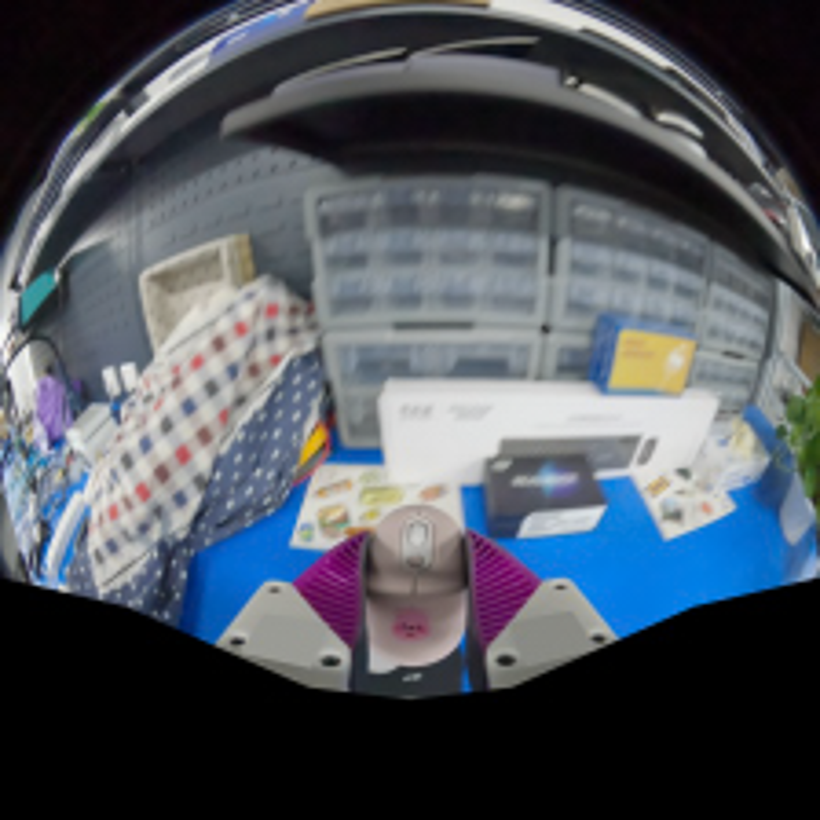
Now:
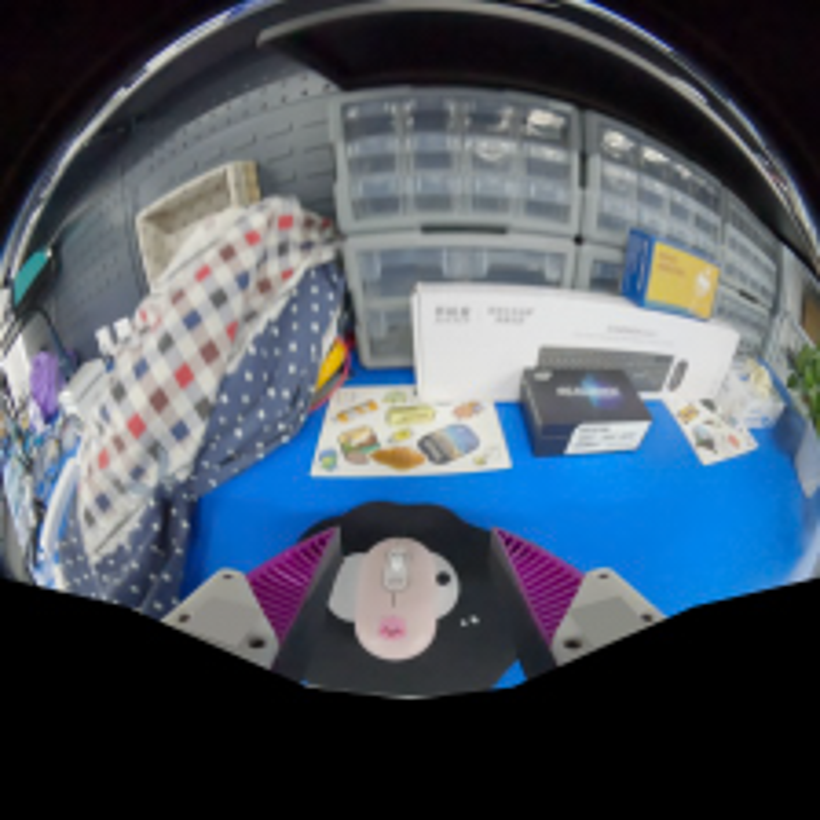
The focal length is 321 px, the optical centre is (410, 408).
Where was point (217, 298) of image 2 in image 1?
[210, 387]
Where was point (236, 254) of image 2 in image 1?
[225, 346]
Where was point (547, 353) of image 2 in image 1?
[507, 443]
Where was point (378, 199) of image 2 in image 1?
[352, 297]
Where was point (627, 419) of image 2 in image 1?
[581, 505]
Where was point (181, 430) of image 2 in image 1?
[181, 498]
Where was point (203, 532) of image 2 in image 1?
[199, 582]
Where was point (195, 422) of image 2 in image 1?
[193, 493]
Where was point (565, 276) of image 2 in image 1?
[531, 366]
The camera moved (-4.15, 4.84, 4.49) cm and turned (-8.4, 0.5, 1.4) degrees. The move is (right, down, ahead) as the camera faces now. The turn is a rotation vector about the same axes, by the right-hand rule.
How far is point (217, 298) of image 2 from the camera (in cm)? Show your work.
Same point in image 1: (210, 387)
Lens distortion: too large to triangulate
Depth by eye ≈ 27.6 cm
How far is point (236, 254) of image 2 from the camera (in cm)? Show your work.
Same point in image 1: (225, 346)
Lens distortion: too large to triangulate
Depth by eye ≈ 28.8 cm
